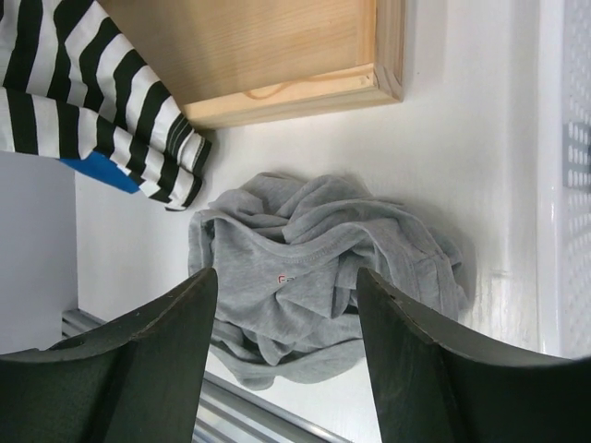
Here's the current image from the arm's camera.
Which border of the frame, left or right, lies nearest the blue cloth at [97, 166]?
Left.

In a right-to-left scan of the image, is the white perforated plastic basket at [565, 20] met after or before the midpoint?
Before.

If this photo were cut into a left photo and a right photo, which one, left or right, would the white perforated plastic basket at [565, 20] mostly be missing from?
Left.

